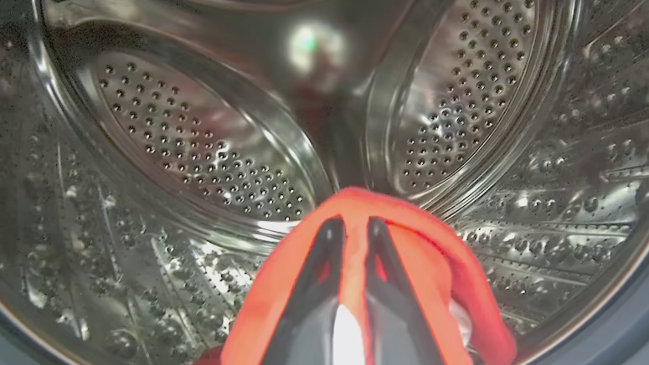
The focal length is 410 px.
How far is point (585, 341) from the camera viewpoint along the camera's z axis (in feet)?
0.712

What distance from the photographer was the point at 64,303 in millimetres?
228

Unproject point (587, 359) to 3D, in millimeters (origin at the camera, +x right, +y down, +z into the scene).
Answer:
(146, 99, 211)

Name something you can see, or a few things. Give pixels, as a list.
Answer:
- red clothes (439, 274)
- perforated steel drum (178, 141)

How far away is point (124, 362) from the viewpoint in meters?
0.244

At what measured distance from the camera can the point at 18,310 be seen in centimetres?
19.3

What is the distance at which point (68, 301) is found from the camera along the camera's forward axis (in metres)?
0.233

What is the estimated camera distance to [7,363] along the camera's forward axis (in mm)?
177

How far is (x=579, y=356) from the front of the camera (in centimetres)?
21.6

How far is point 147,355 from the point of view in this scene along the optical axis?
261 mm
